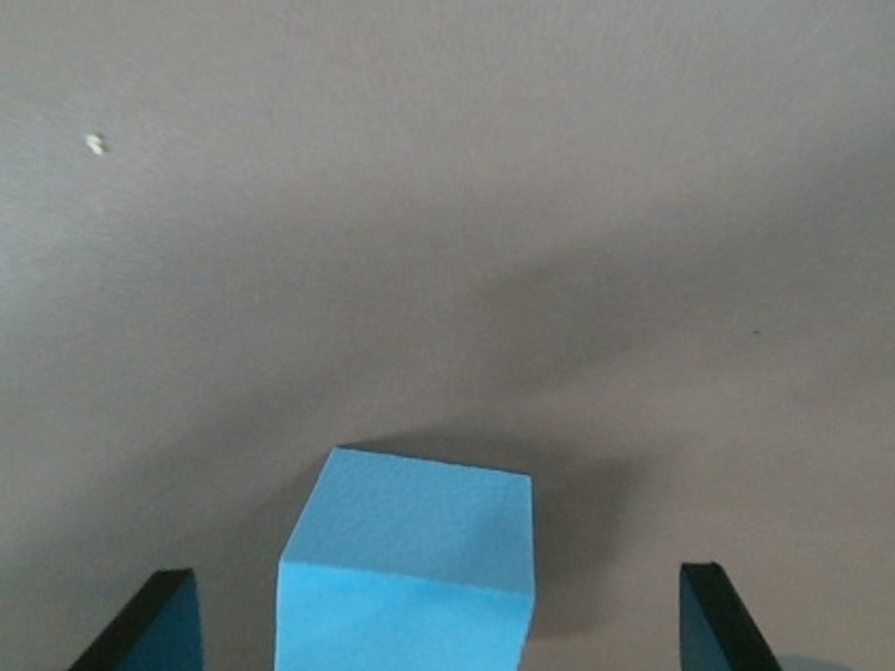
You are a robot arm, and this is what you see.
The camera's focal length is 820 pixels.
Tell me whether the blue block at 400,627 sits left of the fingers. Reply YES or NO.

YES.

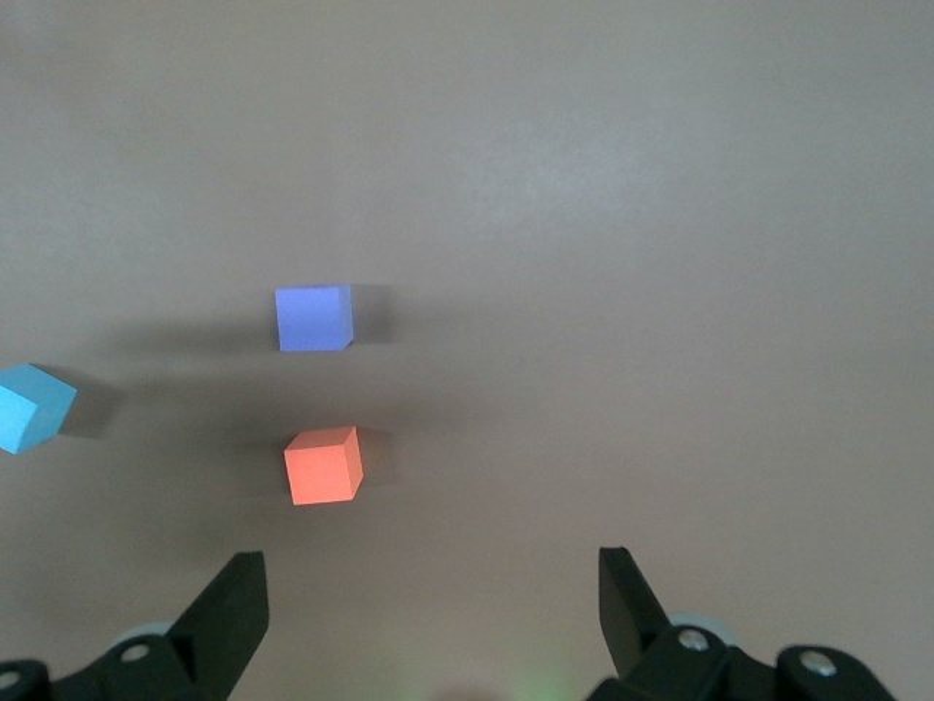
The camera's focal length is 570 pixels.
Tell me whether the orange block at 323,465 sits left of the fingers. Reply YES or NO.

YES.

